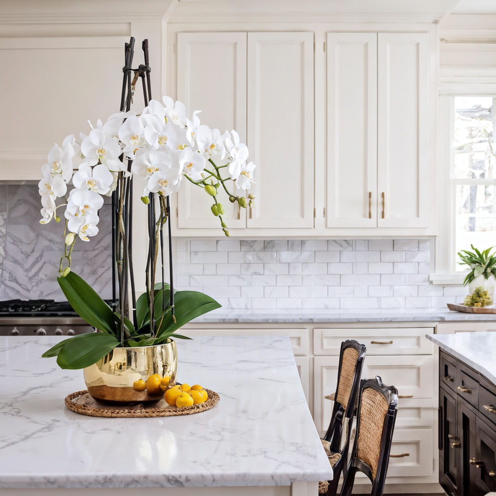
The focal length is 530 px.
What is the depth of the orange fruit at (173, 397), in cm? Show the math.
Opposite edges: (178, 386), (168, 404)
Physical size ≈ 5.2 cm
Size in the image = √((178 - 168)² + (404 - 386)²) = 21 px
Depth = focal length × physical size / size in the image = 530 × 5.2 / 21 = 131.2 cm
